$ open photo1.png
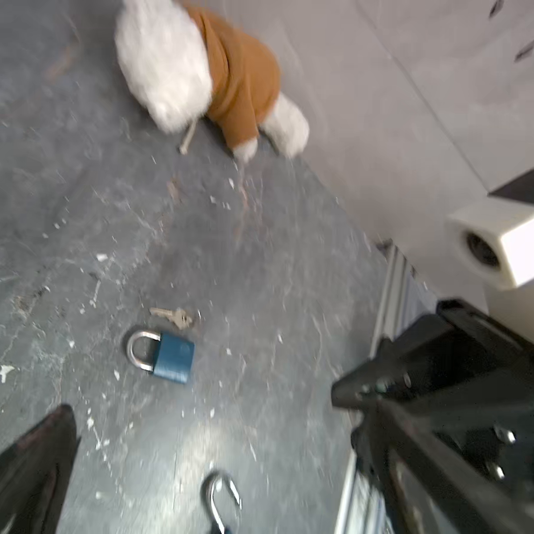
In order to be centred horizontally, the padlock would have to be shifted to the right.
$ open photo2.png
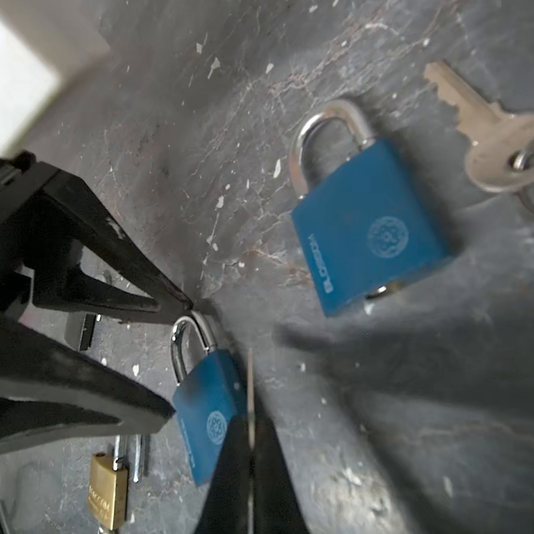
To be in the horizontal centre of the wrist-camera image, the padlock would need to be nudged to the left.
